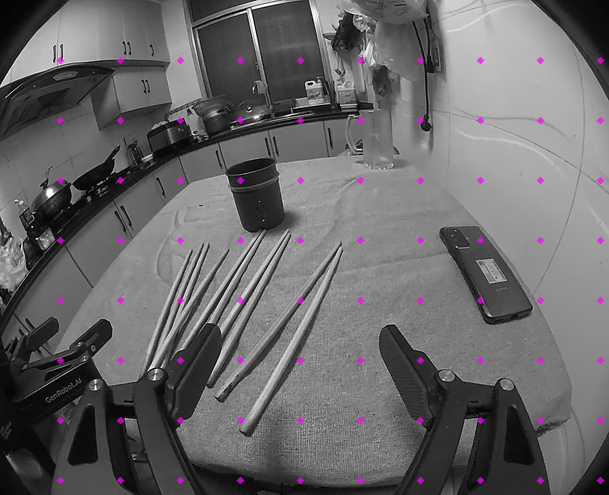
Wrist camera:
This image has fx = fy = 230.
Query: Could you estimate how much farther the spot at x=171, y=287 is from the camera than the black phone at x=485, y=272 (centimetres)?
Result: 8.4
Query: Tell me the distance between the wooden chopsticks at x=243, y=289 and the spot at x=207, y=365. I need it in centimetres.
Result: 18.0
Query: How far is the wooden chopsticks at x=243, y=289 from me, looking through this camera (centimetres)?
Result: 26.7
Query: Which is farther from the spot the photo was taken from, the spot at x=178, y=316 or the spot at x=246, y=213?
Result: spot at x=246, y=213
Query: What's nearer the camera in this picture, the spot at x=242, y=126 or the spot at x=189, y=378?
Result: spot at x=189, y=378
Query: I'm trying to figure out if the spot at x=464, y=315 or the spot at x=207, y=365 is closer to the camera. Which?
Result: spot at x=207, y=365
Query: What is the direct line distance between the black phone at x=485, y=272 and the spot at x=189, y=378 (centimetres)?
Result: 29.0
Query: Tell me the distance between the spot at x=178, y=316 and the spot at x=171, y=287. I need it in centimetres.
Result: 7.1
